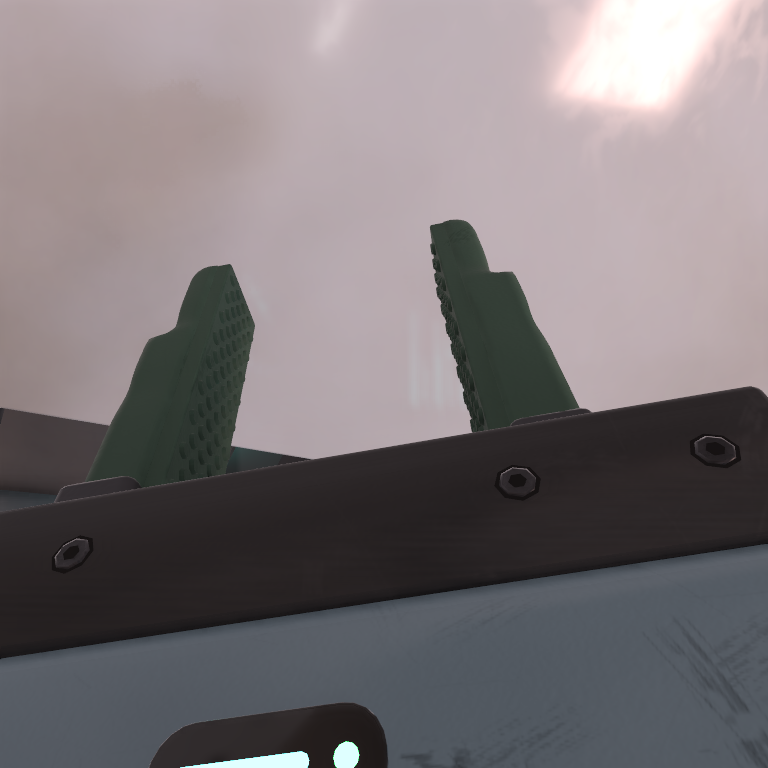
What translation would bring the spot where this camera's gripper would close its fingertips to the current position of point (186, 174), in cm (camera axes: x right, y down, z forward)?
(-7.3, -6.3, 9.6)

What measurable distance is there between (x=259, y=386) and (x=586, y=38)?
0.25 meters

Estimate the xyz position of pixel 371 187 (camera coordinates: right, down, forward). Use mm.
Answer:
(-6, -98, 281)

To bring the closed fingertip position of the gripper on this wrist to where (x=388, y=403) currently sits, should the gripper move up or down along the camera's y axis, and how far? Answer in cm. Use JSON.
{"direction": "down", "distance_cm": 4.0}

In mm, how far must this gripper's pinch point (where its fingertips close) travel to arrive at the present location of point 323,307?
157

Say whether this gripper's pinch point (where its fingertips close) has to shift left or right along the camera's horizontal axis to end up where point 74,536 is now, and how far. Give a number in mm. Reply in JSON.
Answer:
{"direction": "left", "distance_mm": 24}

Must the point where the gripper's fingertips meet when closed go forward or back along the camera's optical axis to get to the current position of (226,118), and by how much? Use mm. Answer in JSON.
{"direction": "forward", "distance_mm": 91}

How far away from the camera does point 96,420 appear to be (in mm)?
286

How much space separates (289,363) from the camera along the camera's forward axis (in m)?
0.31

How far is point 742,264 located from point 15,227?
463 millimetres

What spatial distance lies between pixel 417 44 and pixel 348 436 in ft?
0.71

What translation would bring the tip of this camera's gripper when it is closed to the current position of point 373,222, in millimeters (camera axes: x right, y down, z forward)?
(7, -55, 141)

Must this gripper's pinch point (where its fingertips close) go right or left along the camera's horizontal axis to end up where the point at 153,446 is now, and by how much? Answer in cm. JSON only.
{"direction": "left", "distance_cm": 2.6}

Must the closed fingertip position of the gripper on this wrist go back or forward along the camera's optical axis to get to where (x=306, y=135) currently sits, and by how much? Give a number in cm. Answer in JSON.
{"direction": "forward", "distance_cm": 10.7}

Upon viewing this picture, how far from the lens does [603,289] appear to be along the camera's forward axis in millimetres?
381

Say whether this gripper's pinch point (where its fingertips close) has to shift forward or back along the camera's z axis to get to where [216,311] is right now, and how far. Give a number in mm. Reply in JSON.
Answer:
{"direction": "back", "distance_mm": 22}

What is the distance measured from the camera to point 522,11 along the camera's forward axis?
0.875 ft

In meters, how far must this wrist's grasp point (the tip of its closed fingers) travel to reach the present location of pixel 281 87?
0.14

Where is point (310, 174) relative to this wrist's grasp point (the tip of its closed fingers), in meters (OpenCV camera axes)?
(-0.022, -0.070, 0.117)

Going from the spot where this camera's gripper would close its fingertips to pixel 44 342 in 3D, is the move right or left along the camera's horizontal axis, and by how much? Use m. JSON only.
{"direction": "left", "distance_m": 0.142}
